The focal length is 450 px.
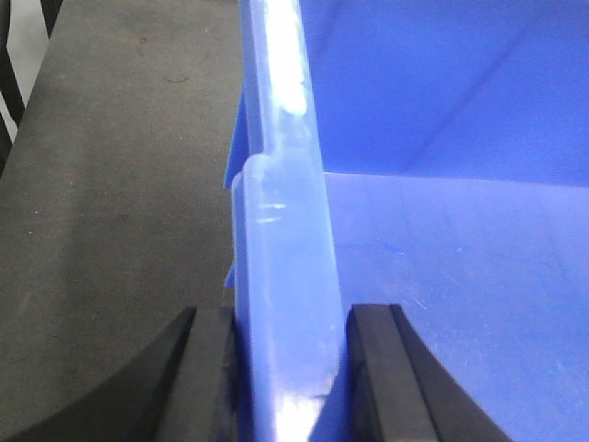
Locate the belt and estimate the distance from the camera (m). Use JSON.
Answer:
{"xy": [121, 185], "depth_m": 0.532}

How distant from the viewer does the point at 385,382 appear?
0.077 meters

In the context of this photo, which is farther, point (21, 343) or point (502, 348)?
point (21, 343)

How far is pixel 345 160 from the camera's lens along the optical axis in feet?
1.074

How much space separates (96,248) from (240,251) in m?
0.412

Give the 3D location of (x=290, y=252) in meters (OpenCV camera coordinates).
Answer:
(0.002, 0.011, 0.099)

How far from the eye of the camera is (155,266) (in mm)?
463

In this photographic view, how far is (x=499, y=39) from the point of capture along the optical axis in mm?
240

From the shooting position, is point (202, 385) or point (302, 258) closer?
point (202, 385)

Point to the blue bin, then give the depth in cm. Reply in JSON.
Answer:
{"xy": [460, 276], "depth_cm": 30.5}

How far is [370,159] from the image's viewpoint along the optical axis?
1.084 ft

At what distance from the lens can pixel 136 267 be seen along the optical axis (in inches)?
18.17

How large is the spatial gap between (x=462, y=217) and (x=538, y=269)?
2.50 inches

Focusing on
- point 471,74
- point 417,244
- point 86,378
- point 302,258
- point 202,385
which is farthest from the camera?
point 86,378

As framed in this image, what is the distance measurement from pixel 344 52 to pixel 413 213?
0.169 m

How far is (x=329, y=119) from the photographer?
0.248m

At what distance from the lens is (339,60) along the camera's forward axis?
21.6cm

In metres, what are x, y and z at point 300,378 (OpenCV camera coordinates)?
(0.004, 0.034, 0.086)

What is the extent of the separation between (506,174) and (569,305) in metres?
0.107
